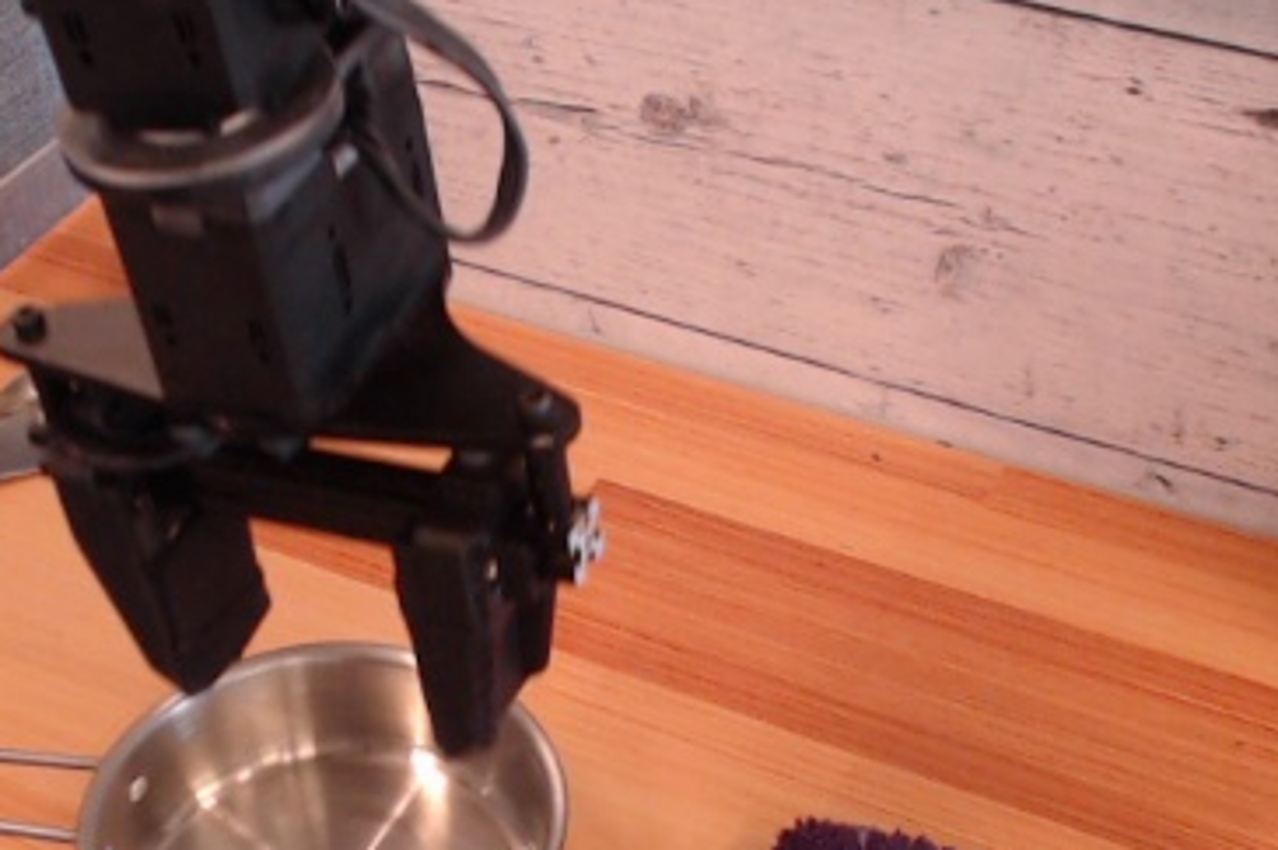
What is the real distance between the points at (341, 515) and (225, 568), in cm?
4.5
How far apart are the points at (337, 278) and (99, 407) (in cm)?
5.5
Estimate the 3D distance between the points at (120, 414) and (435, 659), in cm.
6.6
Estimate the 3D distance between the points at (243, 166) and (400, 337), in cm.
5.1
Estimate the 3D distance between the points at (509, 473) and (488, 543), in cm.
1.1
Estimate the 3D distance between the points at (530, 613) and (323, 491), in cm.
4.2
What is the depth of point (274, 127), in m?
0.286
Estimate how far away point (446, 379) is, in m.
0.318
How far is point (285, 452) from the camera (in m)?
0.341
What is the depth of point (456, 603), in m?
0.322
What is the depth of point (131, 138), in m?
0.290
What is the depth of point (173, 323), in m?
0.312
